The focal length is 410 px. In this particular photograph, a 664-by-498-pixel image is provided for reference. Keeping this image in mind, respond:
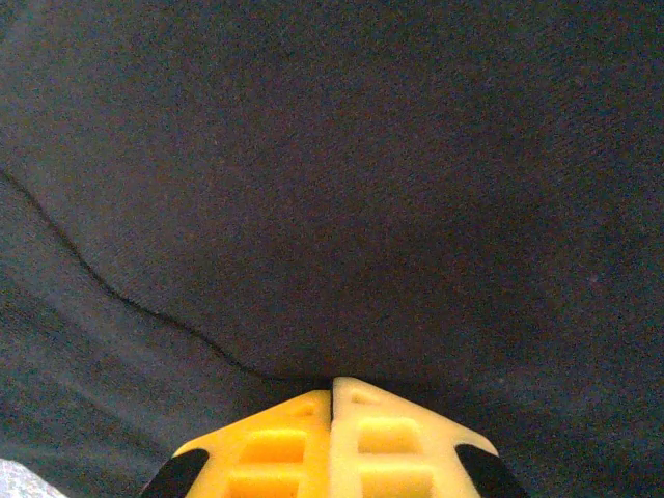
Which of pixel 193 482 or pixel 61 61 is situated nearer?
pixel 193 482

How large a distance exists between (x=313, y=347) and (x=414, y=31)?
0.230 feet

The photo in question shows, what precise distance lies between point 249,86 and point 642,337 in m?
0.090

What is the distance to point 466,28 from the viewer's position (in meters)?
0.068

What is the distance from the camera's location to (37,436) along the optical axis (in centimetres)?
13.5

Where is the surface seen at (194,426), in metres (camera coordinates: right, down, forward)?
(-0.039, 0.052, 0.119)

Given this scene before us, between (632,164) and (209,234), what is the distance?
0.084 metres

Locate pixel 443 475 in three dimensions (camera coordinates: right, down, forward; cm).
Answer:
(1.7, 3.4, 6.1)

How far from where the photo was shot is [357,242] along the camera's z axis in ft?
0.282

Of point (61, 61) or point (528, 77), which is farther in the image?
point (61, 61)

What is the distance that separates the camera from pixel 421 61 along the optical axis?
7.1 cm

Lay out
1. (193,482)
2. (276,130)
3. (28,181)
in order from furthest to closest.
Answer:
(28,181)
(276,130)
(193,482)

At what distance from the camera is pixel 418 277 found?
86 mm

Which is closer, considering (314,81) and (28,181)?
(314,81)

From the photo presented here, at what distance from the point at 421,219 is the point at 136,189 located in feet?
0.219

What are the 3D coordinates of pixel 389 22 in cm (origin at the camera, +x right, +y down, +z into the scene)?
(1.1, -4.0, 7.1)

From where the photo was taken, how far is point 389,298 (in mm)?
89

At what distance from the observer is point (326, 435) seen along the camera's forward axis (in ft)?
0.244

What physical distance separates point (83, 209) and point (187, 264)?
3.1cm

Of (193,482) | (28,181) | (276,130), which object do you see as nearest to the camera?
(193,482)

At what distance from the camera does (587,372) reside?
8.5 centimetres

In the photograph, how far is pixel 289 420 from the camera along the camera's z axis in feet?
0.257

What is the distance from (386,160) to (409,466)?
53 millimetres
